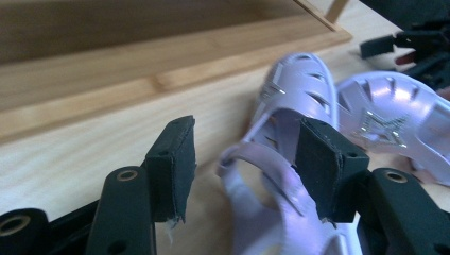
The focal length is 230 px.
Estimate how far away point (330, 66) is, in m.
0.309
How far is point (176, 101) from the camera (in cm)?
21.8
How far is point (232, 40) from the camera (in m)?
0.287
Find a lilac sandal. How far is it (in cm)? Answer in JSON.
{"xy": [394, 114], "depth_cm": 18.4}
